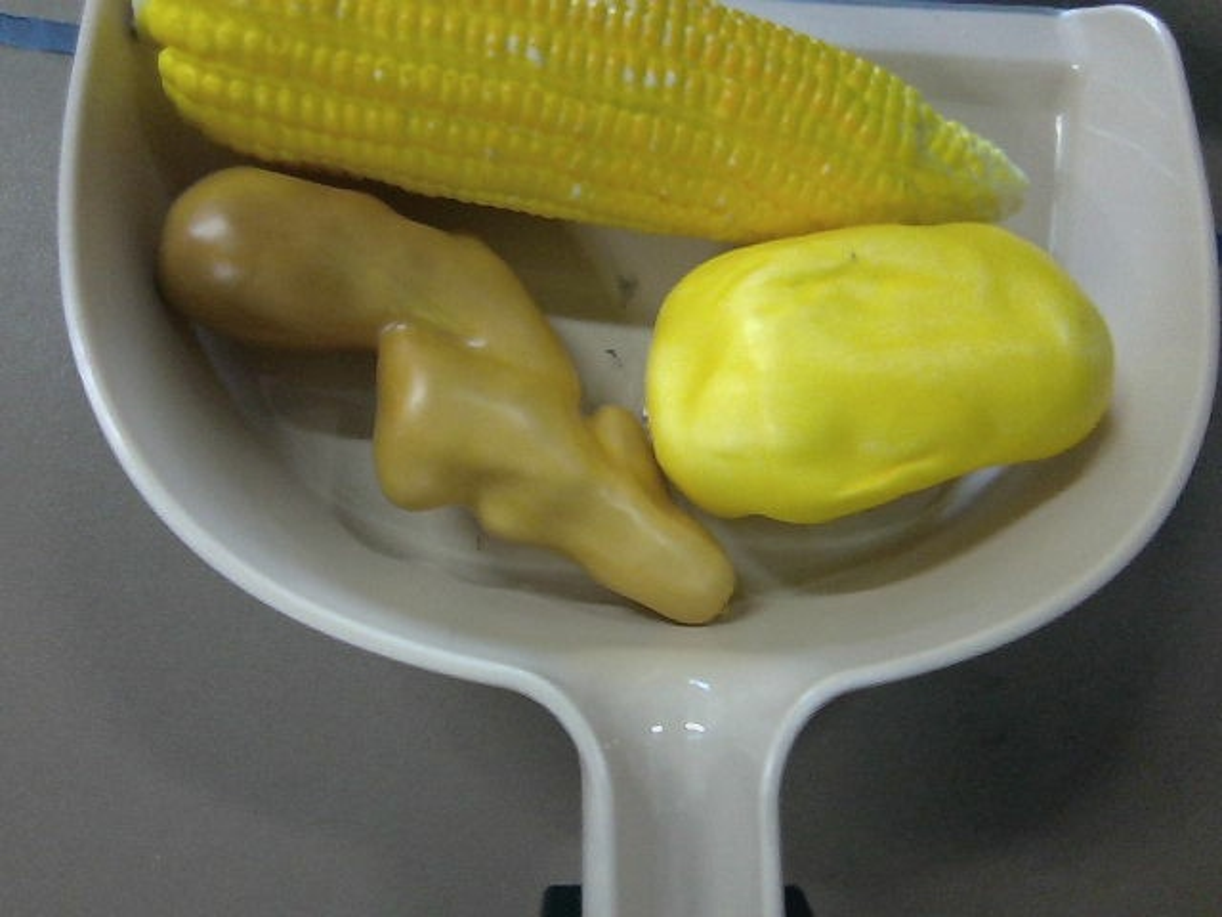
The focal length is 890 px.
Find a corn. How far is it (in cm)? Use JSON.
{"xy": [655, 115], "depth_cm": 16.6}
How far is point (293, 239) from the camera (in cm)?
16.7
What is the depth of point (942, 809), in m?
0.211
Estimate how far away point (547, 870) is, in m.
0.201
